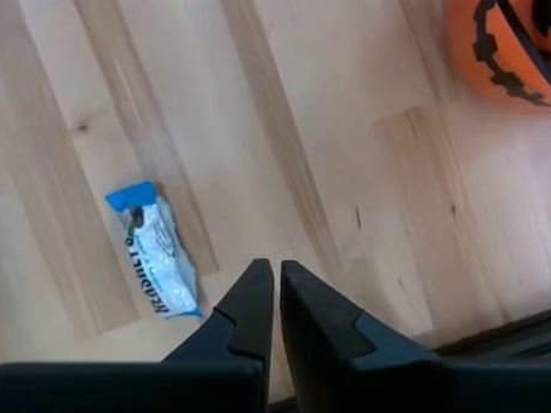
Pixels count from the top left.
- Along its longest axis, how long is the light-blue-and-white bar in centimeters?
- 8.2 centimetres
